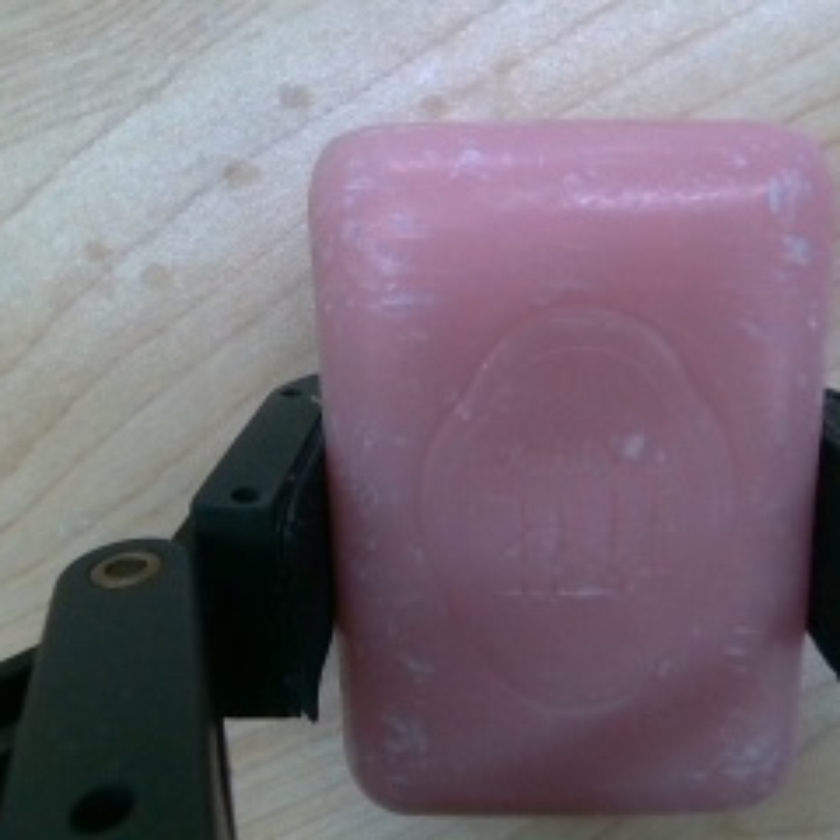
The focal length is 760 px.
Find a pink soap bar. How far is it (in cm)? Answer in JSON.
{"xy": [575, 267], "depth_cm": 6.4}
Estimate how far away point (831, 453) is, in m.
0.074
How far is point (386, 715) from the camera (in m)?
0.075
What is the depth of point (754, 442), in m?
0.068
